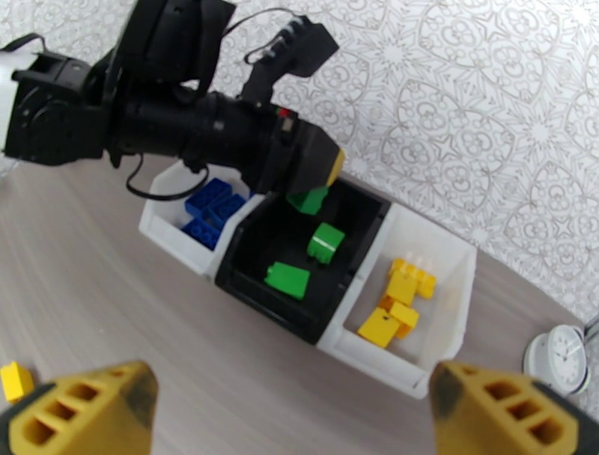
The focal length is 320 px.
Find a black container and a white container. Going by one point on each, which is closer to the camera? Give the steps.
Black container: at (275, 233), depth: about 38.1 cm
White container: at (404, 365), depth: about 25.7 cm
Comparison: 25.7 < 38.1
Answer: white container
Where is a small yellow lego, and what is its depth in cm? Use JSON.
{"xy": [404, 315], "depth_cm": 30.6}
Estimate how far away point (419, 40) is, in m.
0.35
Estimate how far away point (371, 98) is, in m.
0.45
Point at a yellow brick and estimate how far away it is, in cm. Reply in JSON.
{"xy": [379, 329], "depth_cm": 29.2}
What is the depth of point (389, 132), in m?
0.46
